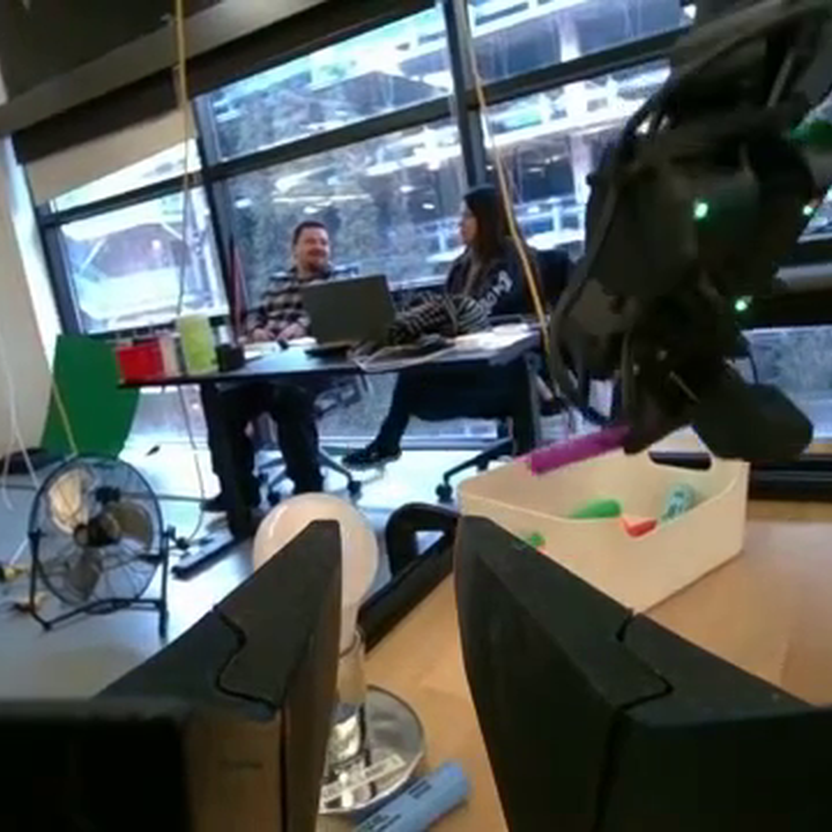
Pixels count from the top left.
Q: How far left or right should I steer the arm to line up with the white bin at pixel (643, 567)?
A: 18.9 centimeters right.
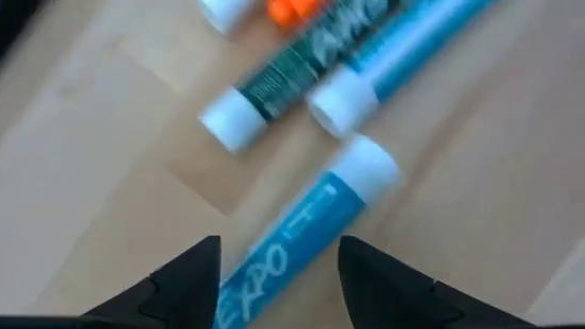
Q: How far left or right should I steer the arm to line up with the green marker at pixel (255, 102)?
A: 0.9 centimeters left.
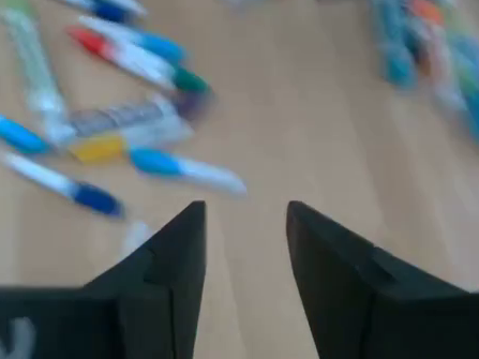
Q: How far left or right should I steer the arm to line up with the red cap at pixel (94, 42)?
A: 10.5 centimeters left.
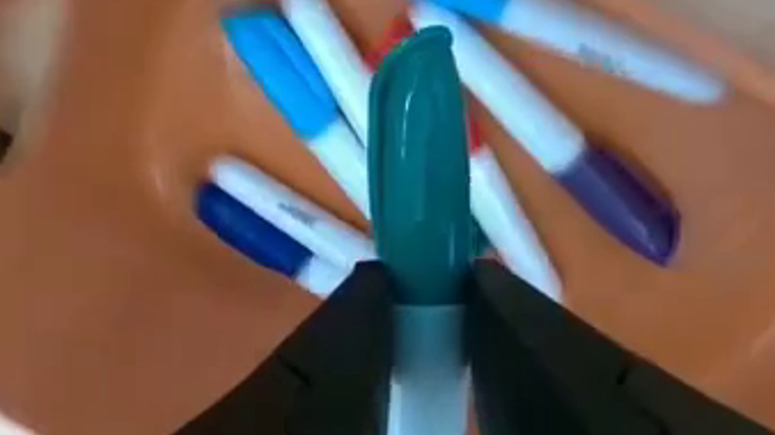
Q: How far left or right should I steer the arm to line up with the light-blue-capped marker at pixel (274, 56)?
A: 2.6 centimeters left.
